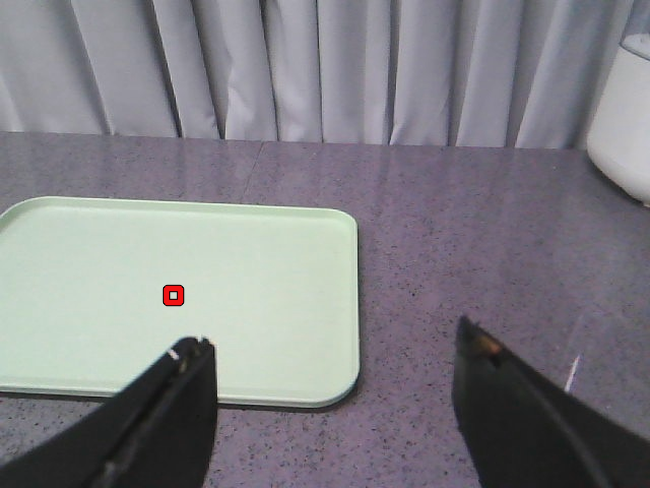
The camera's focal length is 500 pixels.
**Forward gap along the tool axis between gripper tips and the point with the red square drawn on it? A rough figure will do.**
11 inches

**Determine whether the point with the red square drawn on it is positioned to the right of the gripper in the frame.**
no

